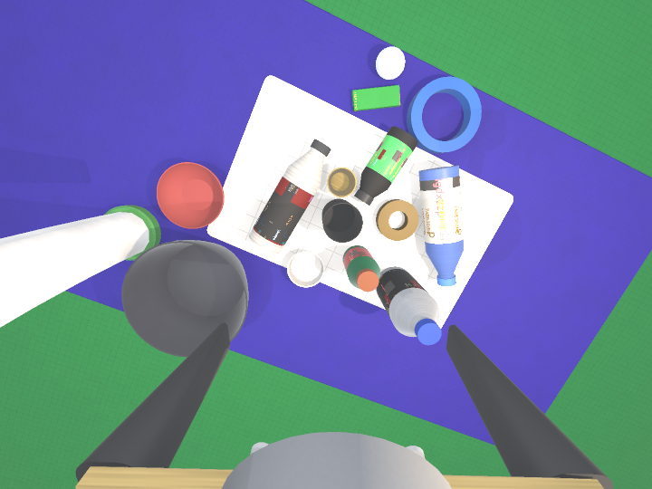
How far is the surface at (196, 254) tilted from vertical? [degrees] 90°
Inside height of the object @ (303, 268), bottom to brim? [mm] 16 mm
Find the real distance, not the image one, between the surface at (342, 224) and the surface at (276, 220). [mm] 119 mm
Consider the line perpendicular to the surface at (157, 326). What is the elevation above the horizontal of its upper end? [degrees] 12°
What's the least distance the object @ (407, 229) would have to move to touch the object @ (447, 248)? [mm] 6 mm
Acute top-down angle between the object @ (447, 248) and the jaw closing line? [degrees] 82°
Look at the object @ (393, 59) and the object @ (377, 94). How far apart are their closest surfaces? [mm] 9 mm
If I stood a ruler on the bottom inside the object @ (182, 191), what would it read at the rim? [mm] 32 mm
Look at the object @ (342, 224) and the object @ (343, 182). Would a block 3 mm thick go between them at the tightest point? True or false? true
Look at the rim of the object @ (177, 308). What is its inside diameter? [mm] 173 mm
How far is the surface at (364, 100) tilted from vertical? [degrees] 90°
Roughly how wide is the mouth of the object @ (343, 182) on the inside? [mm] 42 mm
